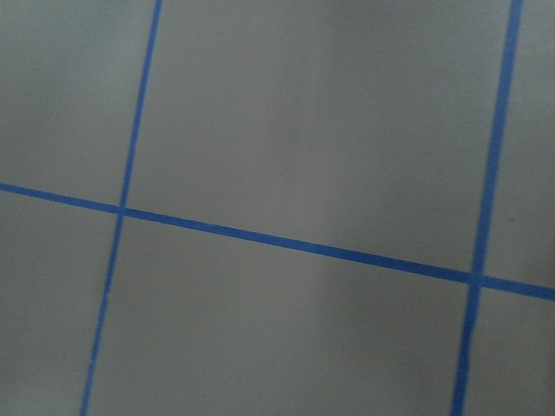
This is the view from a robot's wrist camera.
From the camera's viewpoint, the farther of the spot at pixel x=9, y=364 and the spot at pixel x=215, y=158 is the spot at pixel x=9, y=364.
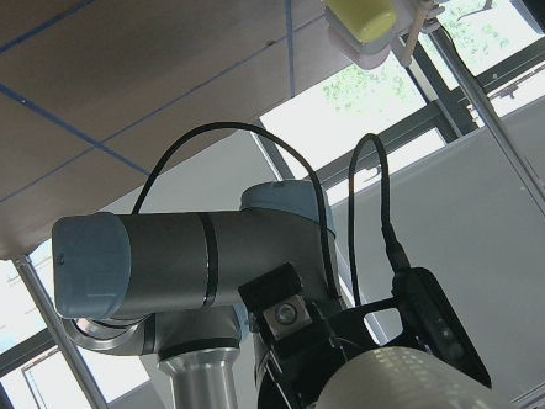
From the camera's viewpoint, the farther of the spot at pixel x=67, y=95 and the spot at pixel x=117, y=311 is the spot at pixel x=67, y=95.
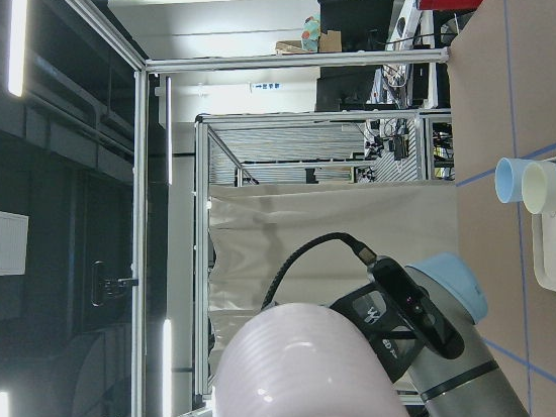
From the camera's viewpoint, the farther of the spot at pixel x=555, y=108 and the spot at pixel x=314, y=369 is the spot at pixel x=555, y=108.
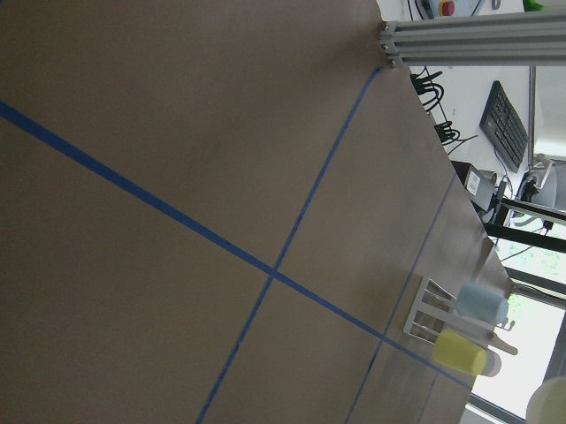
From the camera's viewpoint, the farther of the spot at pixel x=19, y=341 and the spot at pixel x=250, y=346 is the spot at pixel x=250, y=346.
